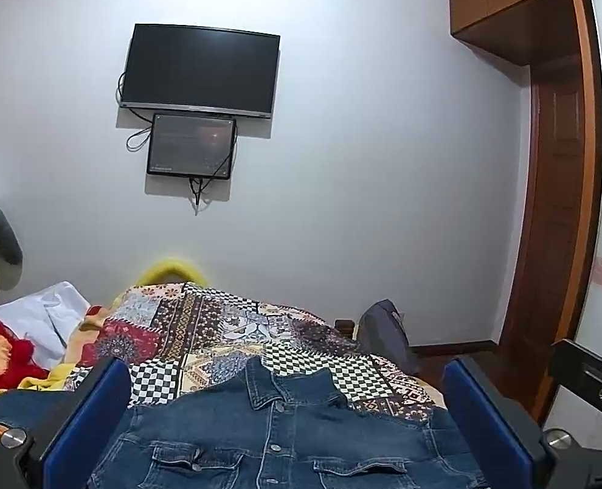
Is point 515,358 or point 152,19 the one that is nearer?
point 152,19

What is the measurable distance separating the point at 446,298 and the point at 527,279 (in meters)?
0.581

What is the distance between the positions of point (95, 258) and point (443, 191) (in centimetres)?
197.4

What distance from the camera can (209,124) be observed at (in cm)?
166.1

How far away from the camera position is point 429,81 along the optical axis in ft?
6.495

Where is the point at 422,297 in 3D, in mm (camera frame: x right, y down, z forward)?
(747, 318, 2191)

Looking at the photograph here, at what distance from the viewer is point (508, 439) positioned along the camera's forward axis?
0.237 ft

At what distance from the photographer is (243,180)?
182.3 centimetres

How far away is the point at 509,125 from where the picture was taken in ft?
7.119

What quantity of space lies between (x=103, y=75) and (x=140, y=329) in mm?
1390

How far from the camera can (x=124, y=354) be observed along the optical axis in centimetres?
79.3

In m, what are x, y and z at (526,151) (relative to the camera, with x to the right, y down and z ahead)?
(1.544, -0.636, 2.165)

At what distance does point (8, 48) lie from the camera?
4.474ft

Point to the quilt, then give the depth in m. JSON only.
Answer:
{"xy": [224, 322], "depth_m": 0.999}

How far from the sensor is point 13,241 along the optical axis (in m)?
1.475

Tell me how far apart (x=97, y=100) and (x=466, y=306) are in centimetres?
250.5

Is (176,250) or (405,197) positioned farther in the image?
(405,197)
